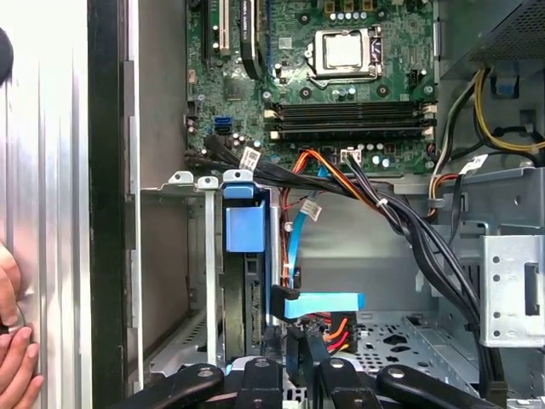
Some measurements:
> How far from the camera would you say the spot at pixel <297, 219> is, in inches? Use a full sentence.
The spot at pixel <297, 219> lies at roughly 11.7 in from the camera.
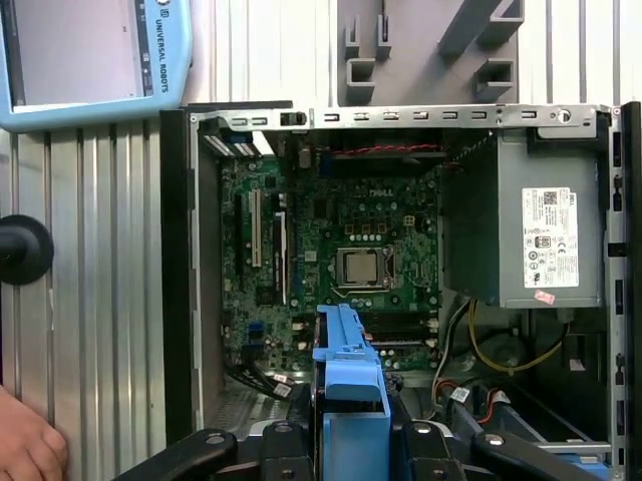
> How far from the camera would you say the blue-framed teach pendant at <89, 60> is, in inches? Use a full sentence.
The blue-framed teach pendant at <89, 60> lies at roughly 17.2 in from the camera.
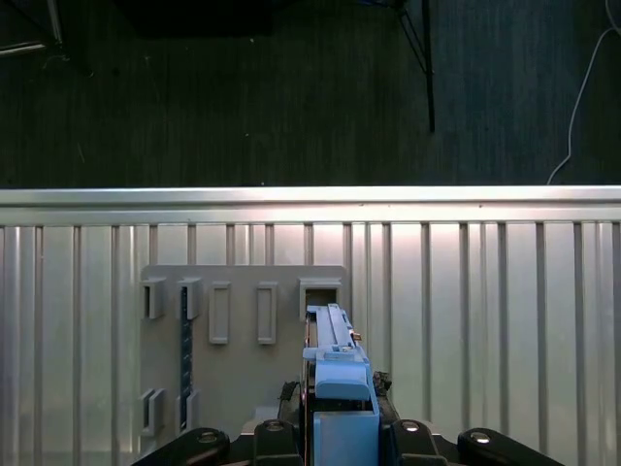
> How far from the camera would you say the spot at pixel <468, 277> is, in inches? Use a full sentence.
The spot at pixel <468, 277> lies at roughly 15.4 in from the camera.
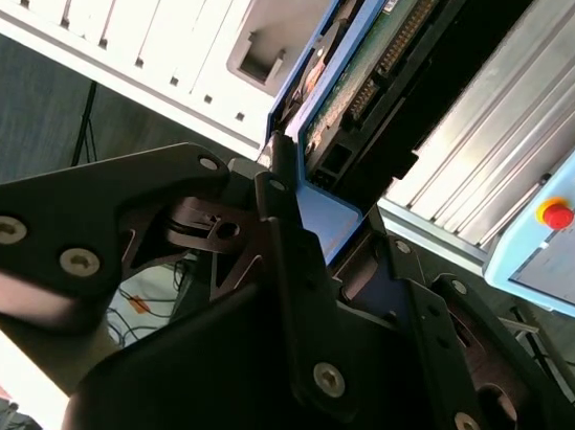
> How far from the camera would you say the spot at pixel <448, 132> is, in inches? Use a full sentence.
The spot at pixel <448, 132> lies at roughly 18.6 in from the camera.
